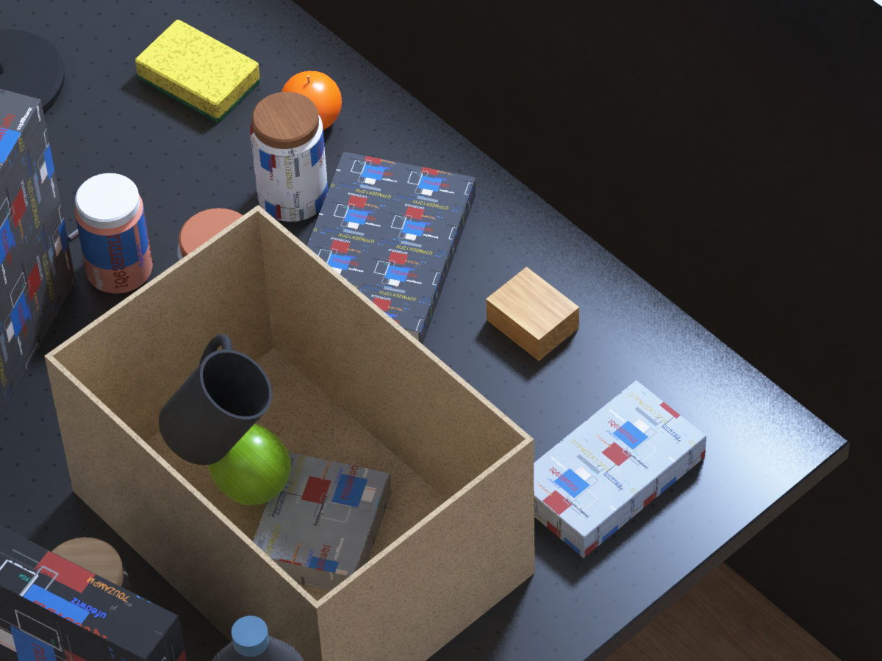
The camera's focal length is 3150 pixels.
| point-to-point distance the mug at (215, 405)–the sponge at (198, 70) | 0.60 metres |
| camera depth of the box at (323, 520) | 3.00 metres |
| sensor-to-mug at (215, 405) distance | 2.88 metres |
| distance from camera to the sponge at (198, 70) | 3.37 metres |
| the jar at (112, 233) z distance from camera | 3.15 metres |
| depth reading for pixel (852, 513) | 3.61 metres |
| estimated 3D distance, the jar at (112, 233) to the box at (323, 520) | 0.38 metres |
